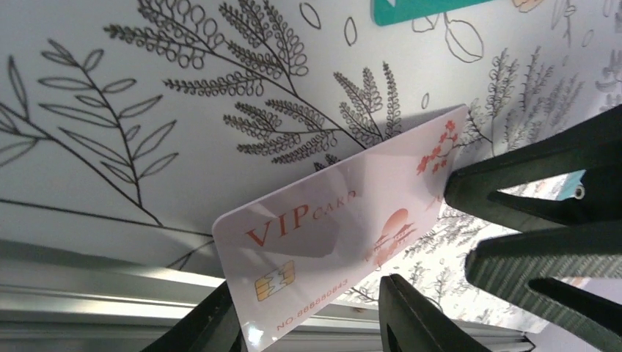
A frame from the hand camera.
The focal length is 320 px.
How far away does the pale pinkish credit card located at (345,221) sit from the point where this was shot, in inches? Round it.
4 in

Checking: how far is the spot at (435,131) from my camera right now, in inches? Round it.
4 in

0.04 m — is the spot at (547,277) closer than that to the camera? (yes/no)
no

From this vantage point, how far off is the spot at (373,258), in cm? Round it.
11 cm

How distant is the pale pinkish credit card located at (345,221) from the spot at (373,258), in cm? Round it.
3 cm

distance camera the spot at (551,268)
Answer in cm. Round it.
8 cm

